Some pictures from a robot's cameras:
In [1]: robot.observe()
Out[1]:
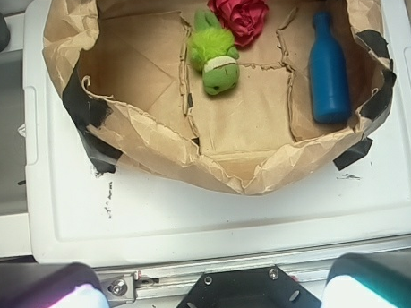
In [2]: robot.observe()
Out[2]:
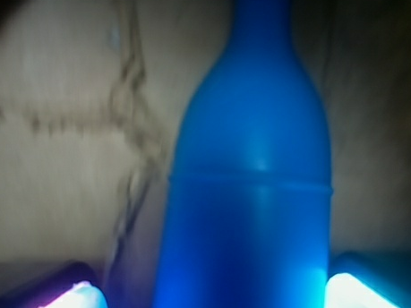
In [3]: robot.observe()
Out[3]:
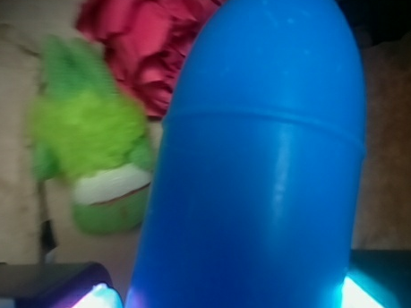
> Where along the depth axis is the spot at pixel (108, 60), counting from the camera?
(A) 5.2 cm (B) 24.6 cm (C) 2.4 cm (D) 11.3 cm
(D) 11.3 cm
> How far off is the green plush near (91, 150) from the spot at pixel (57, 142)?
1.2 cm.
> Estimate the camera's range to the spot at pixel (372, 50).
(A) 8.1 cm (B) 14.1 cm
(B) 14.1 cm
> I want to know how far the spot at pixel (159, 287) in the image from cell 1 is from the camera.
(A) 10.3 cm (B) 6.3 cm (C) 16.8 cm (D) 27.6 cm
(D) 27.6 cm
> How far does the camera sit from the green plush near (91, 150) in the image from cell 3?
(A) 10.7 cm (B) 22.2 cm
(A) 10.7 cm
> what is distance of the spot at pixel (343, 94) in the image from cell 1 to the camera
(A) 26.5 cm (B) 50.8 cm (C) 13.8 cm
(A) 26.5 cm
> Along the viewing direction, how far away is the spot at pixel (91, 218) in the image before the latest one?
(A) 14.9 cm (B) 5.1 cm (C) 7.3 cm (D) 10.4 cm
(C) 7.3 cm
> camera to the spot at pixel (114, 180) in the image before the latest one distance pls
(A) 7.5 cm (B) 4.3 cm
(A) 7.5 cm
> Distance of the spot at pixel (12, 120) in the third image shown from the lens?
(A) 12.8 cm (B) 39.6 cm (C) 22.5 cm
(A) 12.8 cm
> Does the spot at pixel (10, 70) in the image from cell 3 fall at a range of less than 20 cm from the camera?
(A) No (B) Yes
(B) Yes
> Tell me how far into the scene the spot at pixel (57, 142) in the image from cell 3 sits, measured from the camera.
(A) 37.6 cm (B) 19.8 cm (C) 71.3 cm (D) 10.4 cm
(D) 10.4 cm
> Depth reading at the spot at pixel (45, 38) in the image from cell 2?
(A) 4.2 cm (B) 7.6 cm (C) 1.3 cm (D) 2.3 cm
(B) 7.6 cm
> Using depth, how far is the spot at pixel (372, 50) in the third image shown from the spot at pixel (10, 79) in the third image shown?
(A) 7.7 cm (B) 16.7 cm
(B) 16.7 cm
